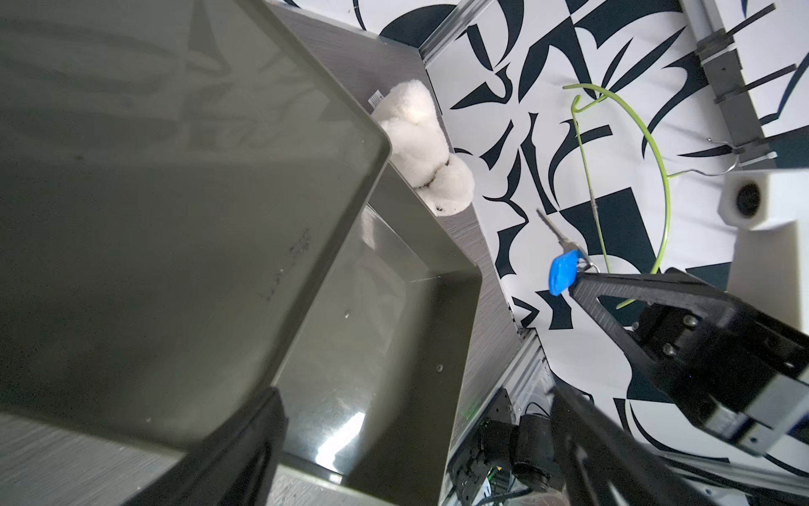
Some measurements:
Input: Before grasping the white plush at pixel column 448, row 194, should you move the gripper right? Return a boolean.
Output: True
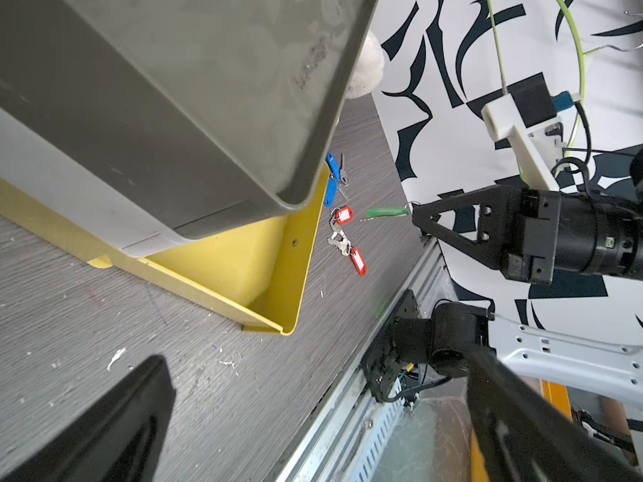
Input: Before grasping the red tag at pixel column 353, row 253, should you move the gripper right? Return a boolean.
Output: True
